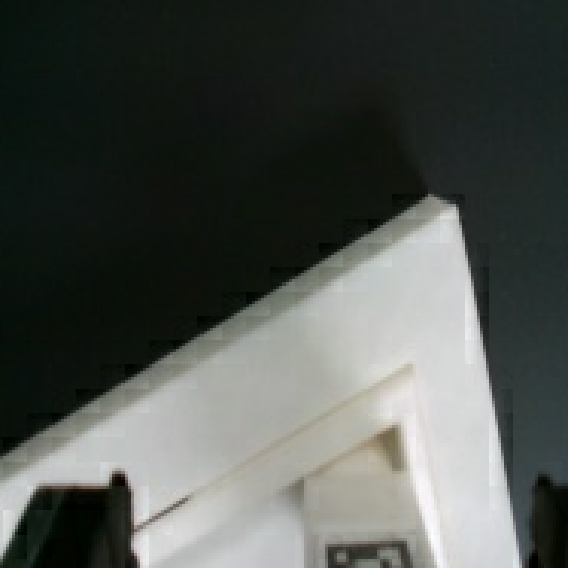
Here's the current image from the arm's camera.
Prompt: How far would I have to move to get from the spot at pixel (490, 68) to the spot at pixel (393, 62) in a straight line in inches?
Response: approximately 1.2 inches

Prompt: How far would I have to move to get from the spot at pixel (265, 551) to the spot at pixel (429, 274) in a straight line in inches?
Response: approximately 3.2 inches

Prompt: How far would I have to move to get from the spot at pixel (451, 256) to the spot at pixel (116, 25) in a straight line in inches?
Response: approximately 4.4 inches

